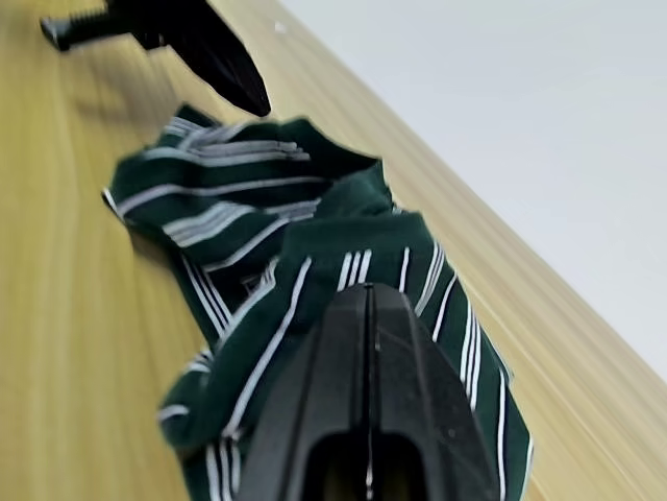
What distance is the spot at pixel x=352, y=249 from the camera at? 12.3 centimetres
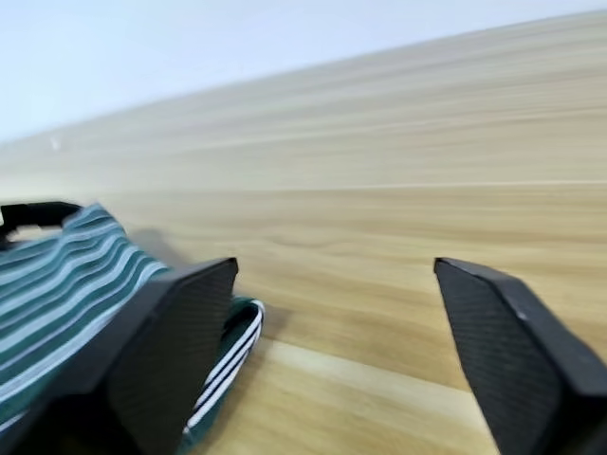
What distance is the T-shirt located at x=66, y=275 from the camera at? 21.2 centimetres
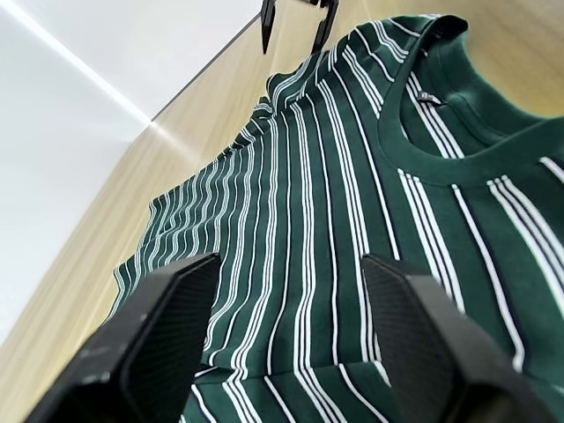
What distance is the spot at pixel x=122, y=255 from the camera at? 41.5 centimetres
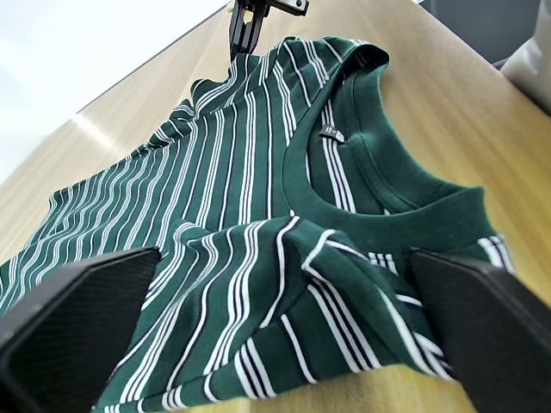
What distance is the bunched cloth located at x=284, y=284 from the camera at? 10.7 centimetres
